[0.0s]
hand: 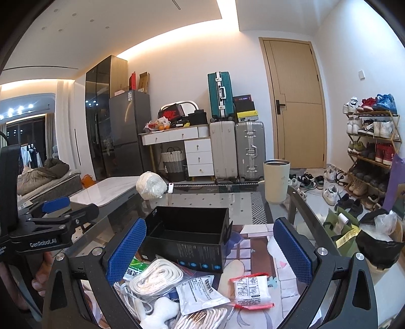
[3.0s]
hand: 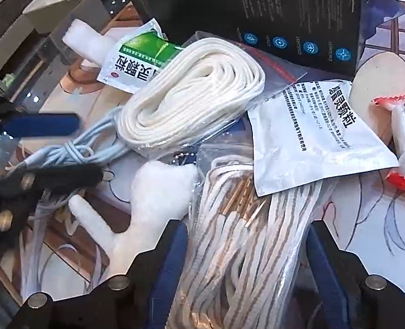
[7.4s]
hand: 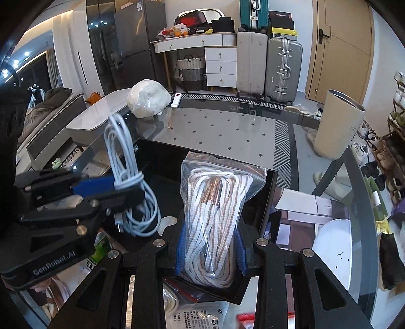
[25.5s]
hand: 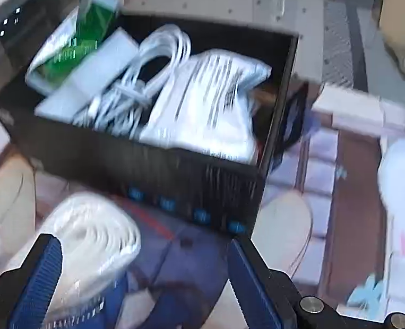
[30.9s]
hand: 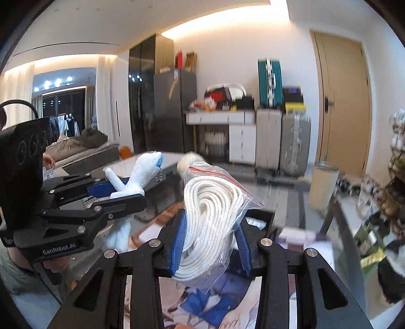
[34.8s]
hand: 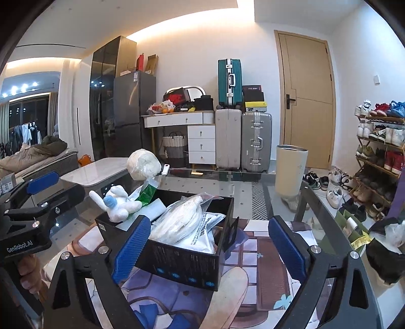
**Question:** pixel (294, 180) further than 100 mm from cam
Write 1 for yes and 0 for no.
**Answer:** 1

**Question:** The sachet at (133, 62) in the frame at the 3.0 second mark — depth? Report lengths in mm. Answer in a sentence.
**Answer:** Along the camera's viewing axis, the sachet at (133, 62) in the frame at the 3.0 second mark is 191 mm out.

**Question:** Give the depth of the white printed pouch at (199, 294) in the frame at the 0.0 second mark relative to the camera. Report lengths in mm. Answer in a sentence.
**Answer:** The camera is separated from the white printed pouch at (199, 294) in the frame at the 0.0 second mark by 178 mm.

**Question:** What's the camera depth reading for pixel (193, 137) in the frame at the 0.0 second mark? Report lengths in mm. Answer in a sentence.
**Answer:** Relative to the camera, pixel (193, 137) in the frame at the 0.0 second mark sits at a depth of 1879 mm.

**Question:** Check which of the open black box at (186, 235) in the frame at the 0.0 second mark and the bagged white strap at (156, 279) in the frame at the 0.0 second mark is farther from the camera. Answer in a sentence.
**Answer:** Measured from the camera, the farther of the open black box at (186, 235) in the frame at the 0.0 second mark and the bagged white strap at (156, 279) in the frame at the 0.0 second mark is the open black box.

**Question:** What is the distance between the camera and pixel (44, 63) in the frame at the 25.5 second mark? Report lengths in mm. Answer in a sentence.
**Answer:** Pixel (44, 63) in the frame at the 25.5 second mark lies at roughly 181 mm from the camera.

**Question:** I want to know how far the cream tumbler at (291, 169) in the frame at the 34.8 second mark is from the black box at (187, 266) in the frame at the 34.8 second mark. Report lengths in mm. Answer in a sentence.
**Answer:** The segment joining the cream tumbler at (291, 169) in the frame at the 34.8 second mark and the black box at (187, 266) in the frame at the 34.8 second mark has a length of 311 mm.

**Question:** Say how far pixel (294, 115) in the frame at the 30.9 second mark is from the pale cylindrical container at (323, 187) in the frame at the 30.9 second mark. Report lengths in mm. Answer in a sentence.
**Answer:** The Euclidean distance from pixel (294, 115) in the frame at the 30.9 second mark to the pale cylindrical container at (323, 187) in the frame at the 30.9 second mark measures 1452 mm.

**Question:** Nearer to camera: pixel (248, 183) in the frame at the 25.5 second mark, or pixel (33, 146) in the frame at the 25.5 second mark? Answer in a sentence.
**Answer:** Comparing pixel (248, 183) in the frame at the 25.5 second mark with pixel (33, 146) in the frame at the 25.5 second mark, the nearer to the camera is pixel (248, 183) in the frame at the 25.5 second mark.

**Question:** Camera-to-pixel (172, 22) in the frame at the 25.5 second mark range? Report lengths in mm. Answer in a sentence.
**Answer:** Looking through the camera, pixel (172, 22) in the frame at the 25.5 second mark is about 221 mm away.

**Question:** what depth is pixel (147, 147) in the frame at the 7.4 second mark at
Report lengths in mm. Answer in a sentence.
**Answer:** The depth of pixel (147, 147) in the frame at the 7.4 second mark is 191 mm.

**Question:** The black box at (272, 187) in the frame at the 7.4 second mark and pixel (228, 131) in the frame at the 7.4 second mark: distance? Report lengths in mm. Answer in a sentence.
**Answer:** Pixel (228, 131) in the frame at the 7.4 second mark lies at a distance from the black box at (272, 187) in the frame at the 7.4 second mark of about 223 mm.

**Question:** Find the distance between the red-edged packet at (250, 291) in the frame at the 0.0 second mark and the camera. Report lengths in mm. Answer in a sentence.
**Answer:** The red-edged packet at (250, 291) in the frame at the 0.0 second mark sits 170 mm from the camera.

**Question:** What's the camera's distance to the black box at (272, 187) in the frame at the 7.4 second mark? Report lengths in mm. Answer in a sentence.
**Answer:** In camera coordinates, the black box at (272, 187) in the frame at the 7.4 second mark has a depth of 127 mm.

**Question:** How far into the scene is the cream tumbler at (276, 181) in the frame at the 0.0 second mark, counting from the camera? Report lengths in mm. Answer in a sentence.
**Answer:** The cream tumbler at (276, 181) in the frame at the 0.0 second mark sits 423 mm from the camera.

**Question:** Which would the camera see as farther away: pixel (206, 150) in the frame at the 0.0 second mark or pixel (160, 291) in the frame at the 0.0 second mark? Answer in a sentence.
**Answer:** Comparing how far pixel (206, 150) in the frame at the 0.0 second mark and pixel (160, 291) in the frame at the 0.0 second mark are from the camera, the farther is pixel (206, 150) in the frame at the 0.0 second mark.

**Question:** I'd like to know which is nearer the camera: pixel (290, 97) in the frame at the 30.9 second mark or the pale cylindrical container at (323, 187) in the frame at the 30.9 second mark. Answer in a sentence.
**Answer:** Measured from the camera, the closer of pixel (290, 97) in the frame at the 30.9 second mark and the pale cylindrical container at (323, 187) in the frame at the 30.9 second mark is the pale cylindrical container at (323, 187) in the frame at the 30.9 second mark.

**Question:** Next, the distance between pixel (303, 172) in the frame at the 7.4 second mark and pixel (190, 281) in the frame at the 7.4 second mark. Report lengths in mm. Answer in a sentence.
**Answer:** Pixel (303, 172) in the frame at the 7.4 second mark and pixel (190, 281) in the frame at the 7.4 second mark sit about 240 mm from each other.

